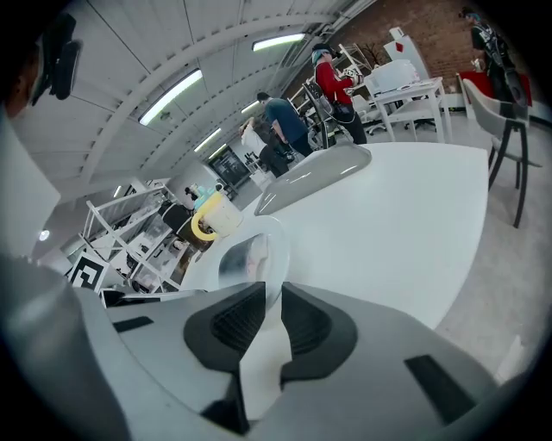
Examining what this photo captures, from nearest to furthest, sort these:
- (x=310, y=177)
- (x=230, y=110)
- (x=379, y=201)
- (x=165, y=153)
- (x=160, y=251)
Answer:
(x=379, y=201) < (x=310, y=177) < (x=160, y=251) < (x=165, y=153) < (x=230, y=110)

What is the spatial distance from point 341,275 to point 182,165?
19.390ft

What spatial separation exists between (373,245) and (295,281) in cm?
10.9

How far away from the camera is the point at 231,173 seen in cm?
484.3

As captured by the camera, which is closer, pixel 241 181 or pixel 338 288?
pixel 338 288

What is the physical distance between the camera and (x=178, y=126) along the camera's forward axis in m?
2.557

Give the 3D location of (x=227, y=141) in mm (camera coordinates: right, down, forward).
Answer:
(-1992, -3155, 4757)

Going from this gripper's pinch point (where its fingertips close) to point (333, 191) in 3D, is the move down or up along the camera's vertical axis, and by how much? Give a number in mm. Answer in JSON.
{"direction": "up", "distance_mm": 109}

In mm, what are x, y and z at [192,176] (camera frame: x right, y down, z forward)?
(-3167, -1605, 4381)

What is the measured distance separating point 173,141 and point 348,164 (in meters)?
4.653

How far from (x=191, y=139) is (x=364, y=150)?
207.42 inches

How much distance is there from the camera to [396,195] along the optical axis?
0.491ft

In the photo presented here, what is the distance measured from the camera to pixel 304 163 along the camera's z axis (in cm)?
50.4

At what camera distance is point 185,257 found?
6.111 feet

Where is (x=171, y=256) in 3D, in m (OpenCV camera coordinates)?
(-1.501, 0.552, 1.544)

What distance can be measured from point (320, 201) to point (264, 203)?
0.740 ft

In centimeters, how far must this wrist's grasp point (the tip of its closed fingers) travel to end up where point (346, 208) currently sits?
17.3

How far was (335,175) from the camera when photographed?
287 mm

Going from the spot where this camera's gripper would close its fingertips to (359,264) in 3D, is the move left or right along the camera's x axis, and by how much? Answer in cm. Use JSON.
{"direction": "right", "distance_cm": 10.1}

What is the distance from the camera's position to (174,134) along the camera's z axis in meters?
2.712

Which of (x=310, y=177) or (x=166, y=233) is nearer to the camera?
(x=310, y=177)

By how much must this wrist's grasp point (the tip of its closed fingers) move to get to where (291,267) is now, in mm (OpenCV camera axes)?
(31, 21, 81)

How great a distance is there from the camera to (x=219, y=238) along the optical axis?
51.0 centimetres

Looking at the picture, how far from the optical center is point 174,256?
161.9 cm

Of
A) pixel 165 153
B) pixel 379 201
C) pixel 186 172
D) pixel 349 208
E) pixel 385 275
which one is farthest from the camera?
pixel 186 172

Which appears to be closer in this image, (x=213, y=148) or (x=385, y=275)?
(x=385, y=275)

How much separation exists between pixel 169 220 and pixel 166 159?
476.5 cm
